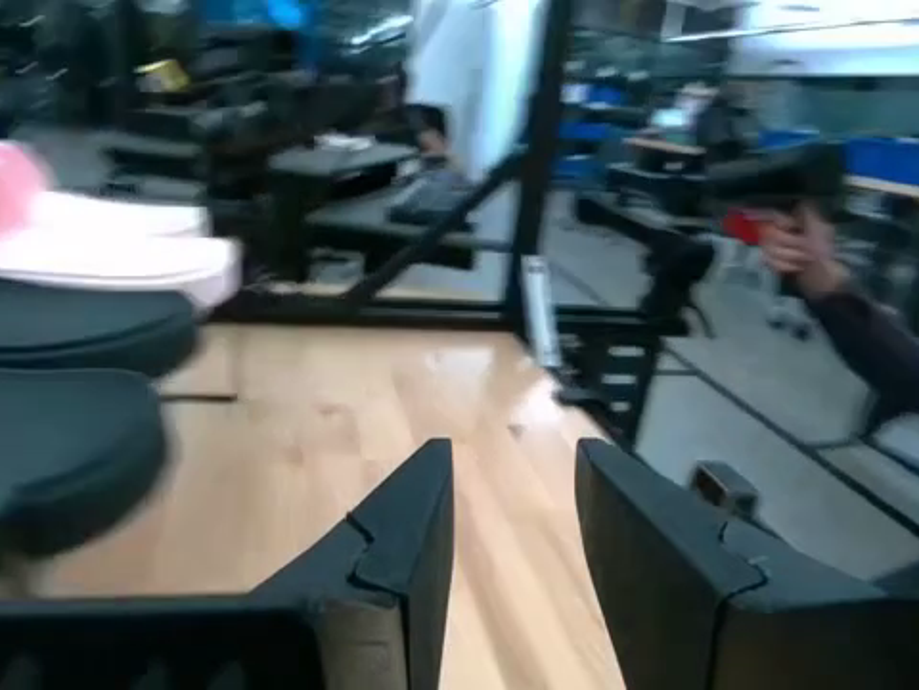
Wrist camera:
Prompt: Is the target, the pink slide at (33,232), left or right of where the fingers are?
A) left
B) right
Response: A)

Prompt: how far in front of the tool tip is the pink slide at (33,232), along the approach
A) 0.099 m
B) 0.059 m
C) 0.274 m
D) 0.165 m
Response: C)

